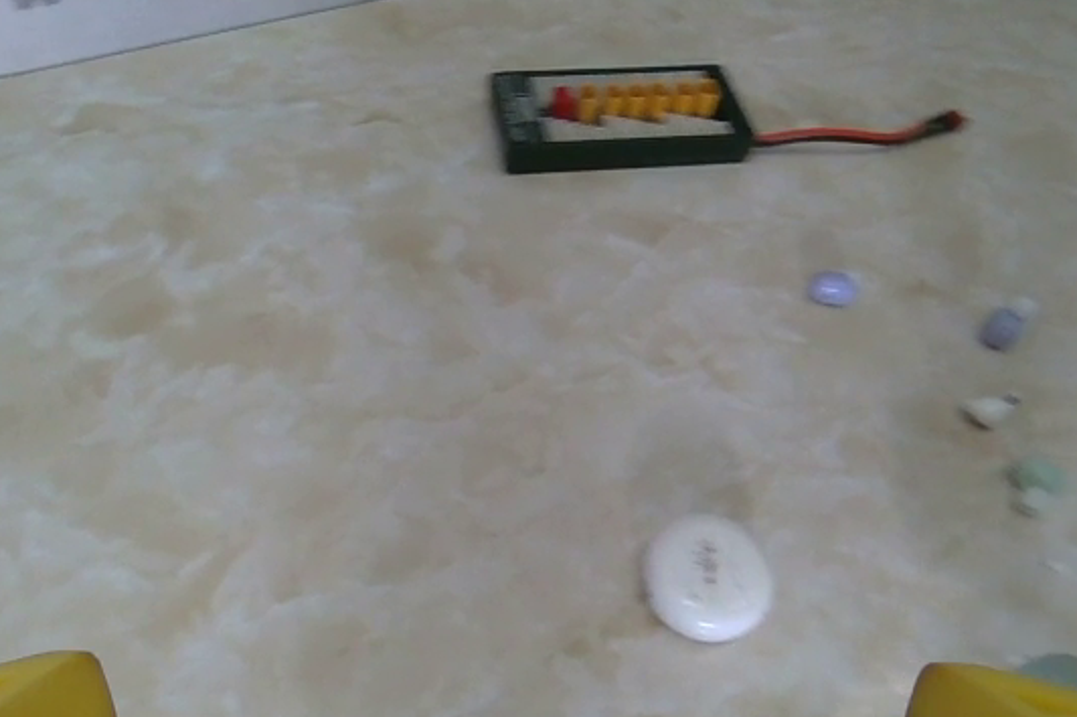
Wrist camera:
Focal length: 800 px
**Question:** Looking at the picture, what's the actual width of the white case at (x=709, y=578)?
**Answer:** Roughly 1.9 in.

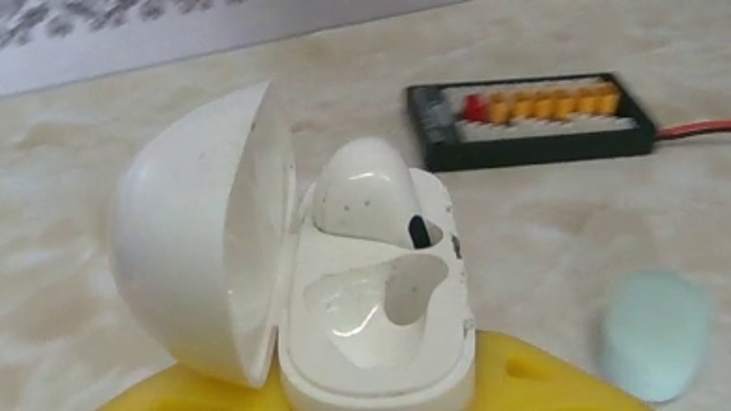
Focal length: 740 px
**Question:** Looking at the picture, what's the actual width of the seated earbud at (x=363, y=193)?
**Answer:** Roughly 0.5 in.

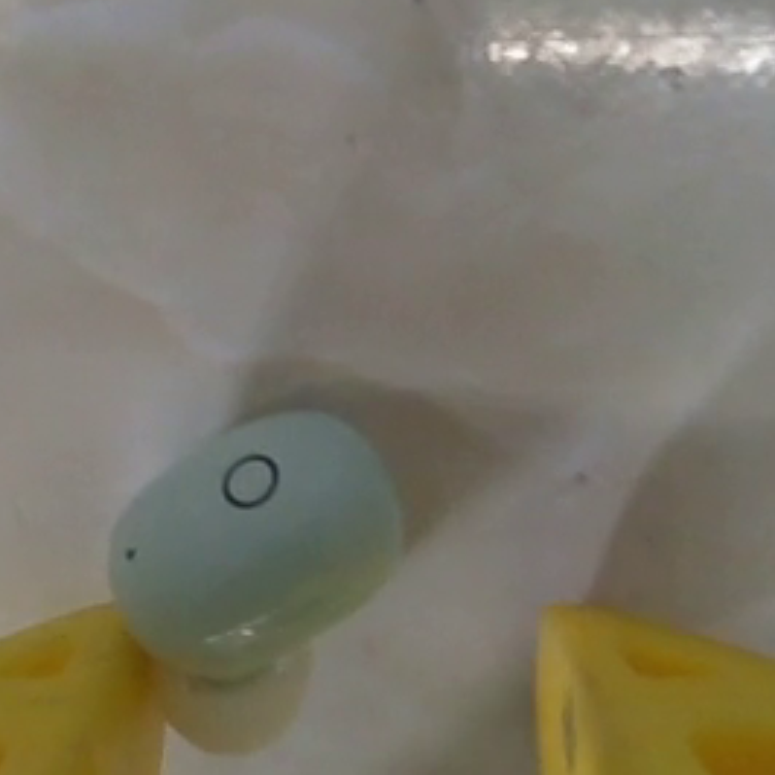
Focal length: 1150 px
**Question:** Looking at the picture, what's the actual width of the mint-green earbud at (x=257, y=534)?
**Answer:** Roughly 0.8 in.

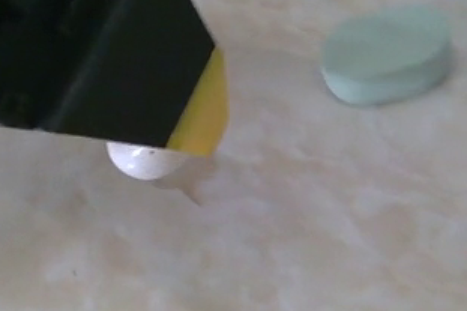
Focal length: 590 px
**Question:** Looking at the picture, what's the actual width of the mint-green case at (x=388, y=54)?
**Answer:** Roughly 2.3 in.

